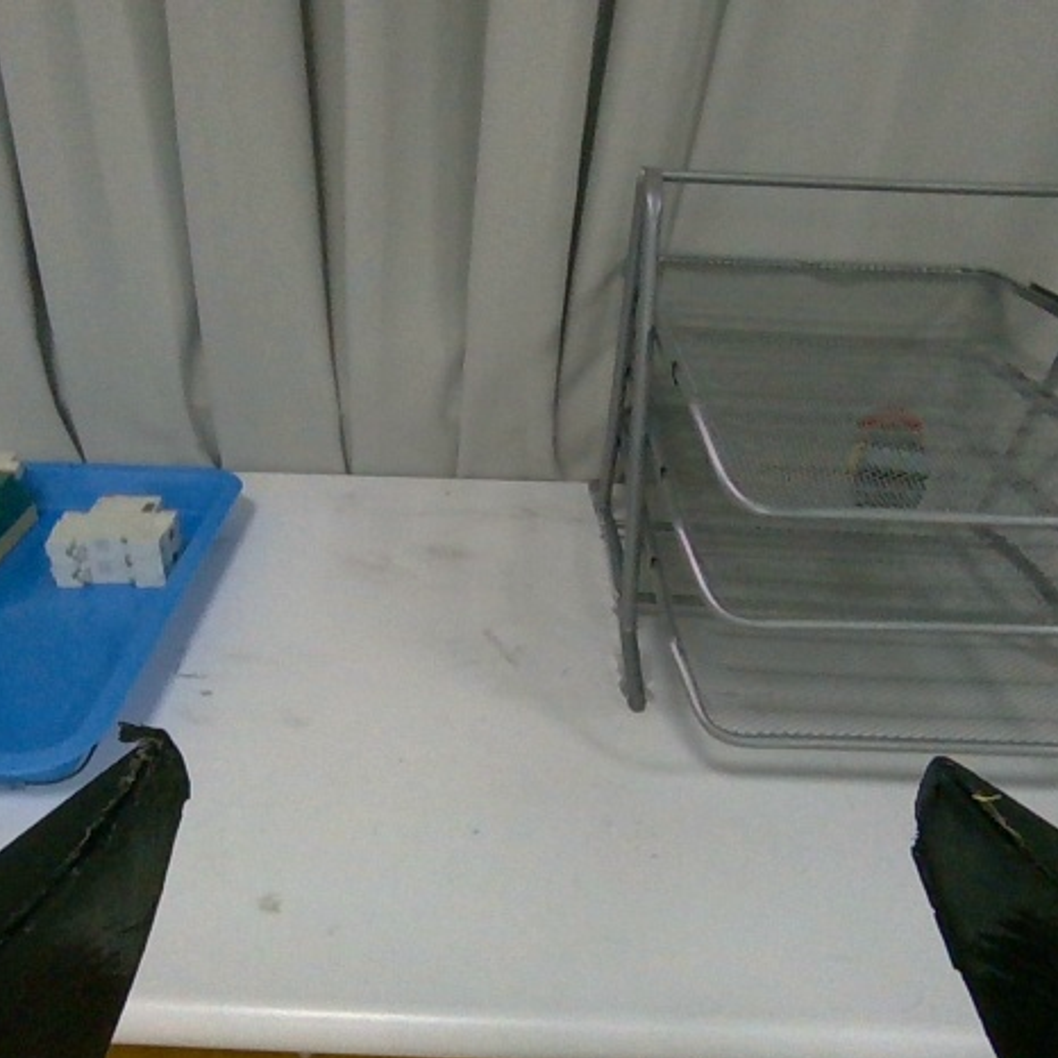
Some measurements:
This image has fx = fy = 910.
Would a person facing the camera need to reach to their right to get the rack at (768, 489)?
no
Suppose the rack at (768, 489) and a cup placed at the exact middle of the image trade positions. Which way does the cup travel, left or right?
right
